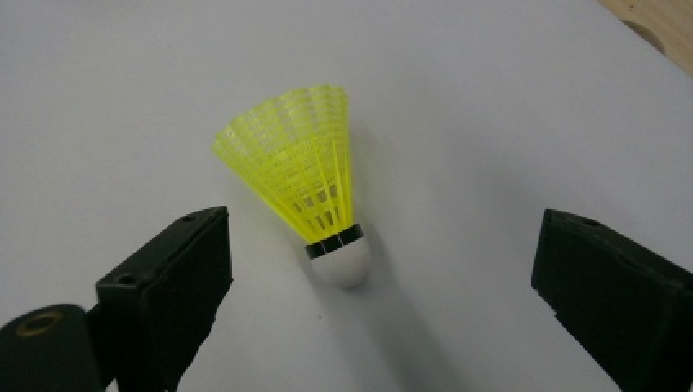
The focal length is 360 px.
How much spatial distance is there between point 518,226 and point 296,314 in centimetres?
11.3

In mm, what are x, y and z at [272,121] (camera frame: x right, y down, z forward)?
(-28, -29, 135)

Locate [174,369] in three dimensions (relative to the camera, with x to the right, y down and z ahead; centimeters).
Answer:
(-3.3, 3.3, 6.8)

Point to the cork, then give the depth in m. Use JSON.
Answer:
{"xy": [342, 260], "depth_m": 0.149}

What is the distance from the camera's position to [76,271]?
0.559 feet

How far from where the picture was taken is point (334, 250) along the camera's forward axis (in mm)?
149

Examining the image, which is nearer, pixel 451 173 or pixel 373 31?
pixel 451 173

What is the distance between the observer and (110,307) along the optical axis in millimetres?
61

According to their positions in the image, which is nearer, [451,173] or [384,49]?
[451,173]

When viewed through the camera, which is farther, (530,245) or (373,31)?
(373,31)

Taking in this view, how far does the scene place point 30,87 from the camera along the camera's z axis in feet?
0.694

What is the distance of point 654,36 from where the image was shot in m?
0.221

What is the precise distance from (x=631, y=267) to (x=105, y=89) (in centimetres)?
25.5

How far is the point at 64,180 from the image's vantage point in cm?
18.8

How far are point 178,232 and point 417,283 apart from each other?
0.112m

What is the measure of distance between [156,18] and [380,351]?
0.240 metres

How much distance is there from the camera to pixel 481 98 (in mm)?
198

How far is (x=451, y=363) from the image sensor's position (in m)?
0.149
